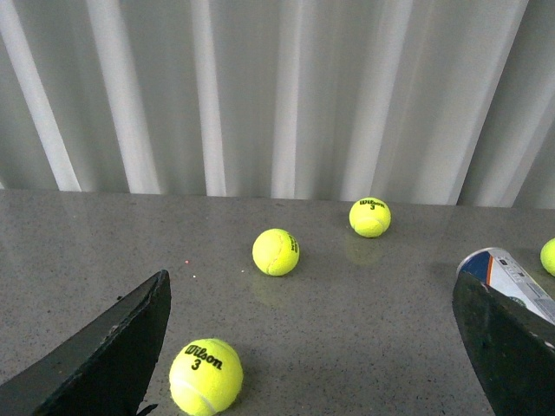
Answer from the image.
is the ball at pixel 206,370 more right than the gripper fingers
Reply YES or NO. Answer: NO
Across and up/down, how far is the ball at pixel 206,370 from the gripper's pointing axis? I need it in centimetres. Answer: left 7.1 cm, down 20.6 cm
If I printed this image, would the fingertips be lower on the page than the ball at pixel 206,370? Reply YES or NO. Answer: NO
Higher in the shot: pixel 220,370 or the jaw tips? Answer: the jaw tips
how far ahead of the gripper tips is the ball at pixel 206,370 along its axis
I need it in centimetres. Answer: approx. 11.9 cm
